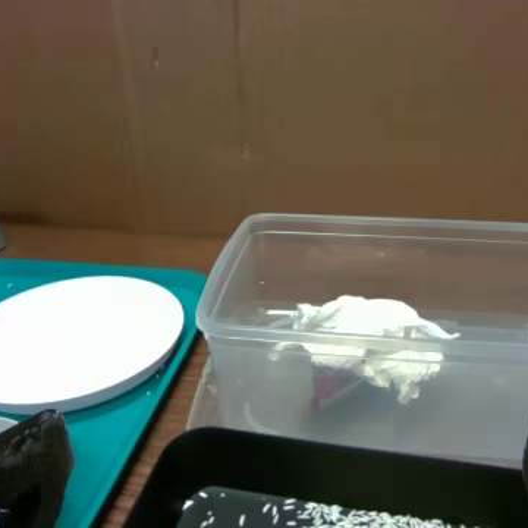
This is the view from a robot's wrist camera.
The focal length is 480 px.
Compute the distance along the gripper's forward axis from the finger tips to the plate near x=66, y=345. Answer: Roughly 10.7 in.
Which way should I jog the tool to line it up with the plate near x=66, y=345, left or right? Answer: Left.
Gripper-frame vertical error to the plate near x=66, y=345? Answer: Down by 6.5 in.
